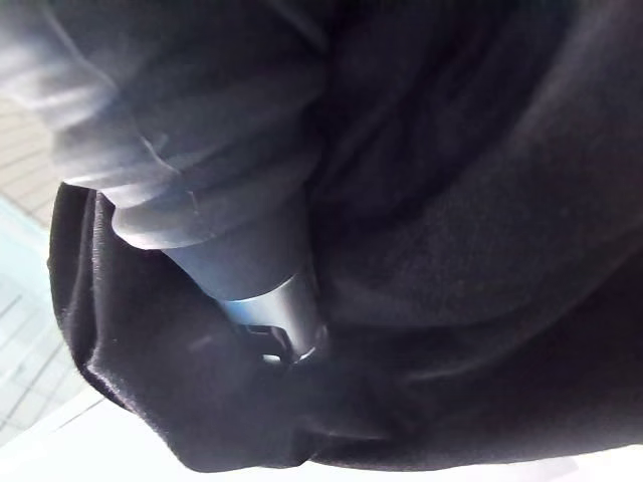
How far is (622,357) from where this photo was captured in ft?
0.246

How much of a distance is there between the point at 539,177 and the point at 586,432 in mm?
70

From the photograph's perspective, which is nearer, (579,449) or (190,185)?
(190,185)

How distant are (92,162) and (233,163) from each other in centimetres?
2.3

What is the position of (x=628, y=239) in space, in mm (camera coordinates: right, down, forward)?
(69, -3, 65)

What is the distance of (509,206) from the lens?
6.5 cm

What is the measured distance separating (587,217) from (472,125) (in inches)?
1.28

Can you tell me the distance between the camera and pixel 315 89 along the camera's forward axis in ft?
0.177

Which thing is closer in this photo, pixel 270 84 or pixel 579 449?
pixel 270 84

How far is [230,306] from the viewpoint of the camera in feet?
0.218

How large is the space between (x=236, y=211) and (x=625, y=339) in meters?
0.098

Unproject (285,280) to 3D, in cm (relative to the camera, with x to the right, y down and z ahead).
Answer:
(-0.6, 0.6, 6.5)

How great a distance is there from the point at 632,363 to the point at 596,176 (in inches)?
2.00

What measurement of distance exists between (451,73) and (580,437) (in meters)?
0.098

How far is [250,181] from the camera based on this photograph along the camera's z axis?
0.053 meters

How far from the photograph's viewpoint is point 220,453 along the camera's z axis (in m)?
0.081

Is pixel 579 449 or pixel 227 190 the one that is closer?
pixel 227 190

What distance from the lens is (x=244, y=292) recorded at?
0.205ft

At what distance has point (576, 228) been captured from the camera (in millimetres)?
66

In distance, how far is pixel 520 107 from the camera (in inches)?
2.33

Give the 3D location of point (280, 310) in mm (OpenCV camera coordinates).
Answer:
(-8, 13, 69)
